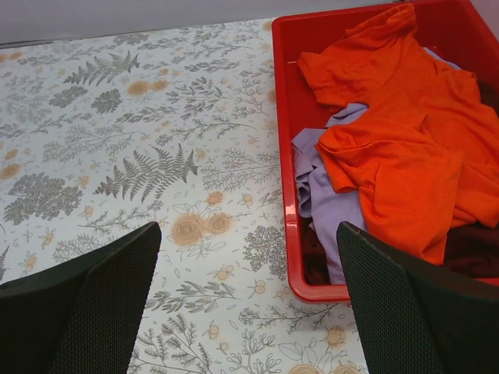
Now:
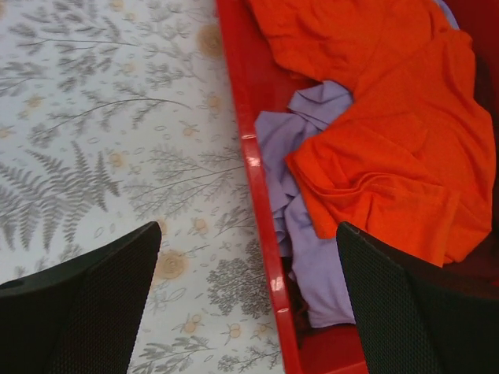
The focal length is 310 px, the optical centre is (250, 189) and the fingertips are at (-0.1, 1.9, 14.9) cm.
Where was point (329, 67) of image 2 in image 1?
[354, 97]
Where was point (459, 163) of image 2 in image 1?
[468, 143]
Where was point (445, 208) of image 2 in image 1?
[449, 164]
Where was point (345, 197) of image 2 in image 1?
[353, 152]
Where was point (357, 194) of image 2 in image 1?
[364, 150]
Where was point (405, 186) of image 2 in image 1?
[408, 148]
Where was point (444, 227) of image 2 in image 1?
[450, 179]
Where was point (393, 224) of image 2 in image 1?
[400, 176]
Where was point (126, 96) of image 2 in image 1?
[217, 122]
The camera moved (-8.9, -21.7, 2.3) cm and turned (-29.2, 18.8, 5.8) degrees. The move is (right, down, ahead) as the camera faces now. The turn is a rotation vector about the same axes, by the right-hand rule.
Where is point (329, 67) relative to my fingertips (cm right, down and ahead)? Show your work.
Match in image 1: (354, 97)
Lens distortion: small
With the camera's turn undone = (354, 97) rotated by (29.2, -18.8, -5.8) degrees = (242, -125)
Parallax in y = -125 - 67 = -192 px
Pixels from centre = -125 - 189 = -314 px
Depth = (focal length · move down - pixels from centre · move ahead) / parallax = (310 · (-21.7) - (-314) · 2.3) / (-192) = (-6727 - (-722.2)) / (-192) = -6004.8 / (-192) = 31.3 cm
Right of the camera = (x - centre x) · depth / focal length = (329 - 250) · 31.3 / 310 = 8.0 cm
Down from the camera = (y - centre y) · depth / focal length = (67 - 189) · 31.3 / 310 = -12.3 cm
Offset = (right, down, depth) - fingertips = (8.0, -12.3, 31.3) - (-0.1, 1.9, 14.9) = (8.1, -14.2, 16.4) cm
Between the fingers? no
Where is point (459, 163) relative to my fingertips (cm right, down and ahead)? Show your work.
Match in image 1: (468, 143)
Lens distortion: small
With the camera's turn undone = (468, 143) rotated by (29.2, -18.8, -5.8) degrees = (357, -45)
Parallax in y = -45 - 163 = -208 px
Pixels from centre = -45 - 189 = -234 px
Depth = (focal length · move down - pixels from centre · move ahead) / parallax = (310 · (-21.7) - (-234) · 2.3) / (-208) = (-6727 - (-538.2)) / (-208) = -6188.8 / (-208) = 29.8 cm
Right of the camera ≈ 20.3 cm
Down from the camera ≈ -2.5 cm
Offset = (right, down, depth) - fingertips = (20.3, -2.5, 29.8) - (-0.1, 1.9, 14.9) = (20.4, -4.4, 14.9) cm
Between the fingers? no
